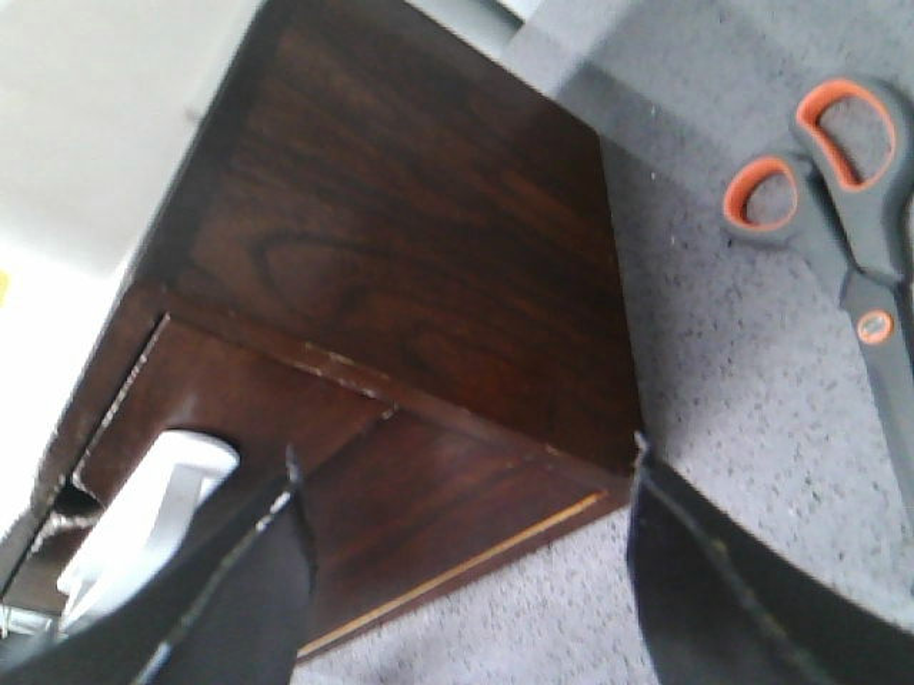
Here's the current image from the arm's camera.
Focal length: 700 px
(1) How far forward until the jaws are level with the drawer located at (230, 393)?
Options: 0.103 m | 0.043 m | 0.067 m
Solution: 0.103 m
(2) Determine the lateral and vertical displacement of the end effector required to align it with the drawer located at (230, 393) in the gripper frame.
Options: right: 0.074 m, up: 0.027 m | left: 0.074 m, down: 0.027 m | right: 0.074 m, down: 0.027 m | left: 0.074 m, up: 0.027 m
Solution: left: 0.074 m, down: 0.027 m
